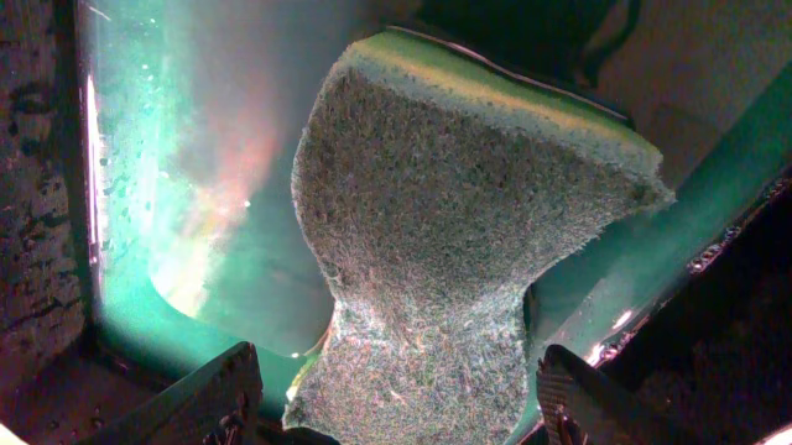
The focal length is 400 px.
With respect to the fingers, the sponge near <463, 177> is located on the right.
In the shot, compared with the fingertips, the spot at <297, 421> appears lower.
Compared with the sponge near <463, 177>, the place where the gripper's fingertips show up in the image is lower.
